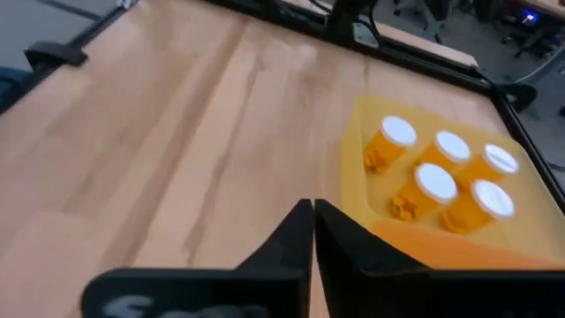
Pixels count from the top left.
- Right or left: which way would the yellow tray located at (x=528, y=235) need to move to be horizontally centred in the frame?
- Left
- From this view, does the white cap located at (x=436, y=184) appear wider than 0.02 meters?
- Yes
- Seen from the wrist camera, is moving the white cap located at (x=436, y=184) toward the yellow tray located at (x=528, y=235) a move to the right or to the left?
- Right
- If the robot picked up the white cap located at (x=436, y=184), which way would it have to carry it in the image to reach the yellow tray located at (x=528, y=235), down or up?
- Down
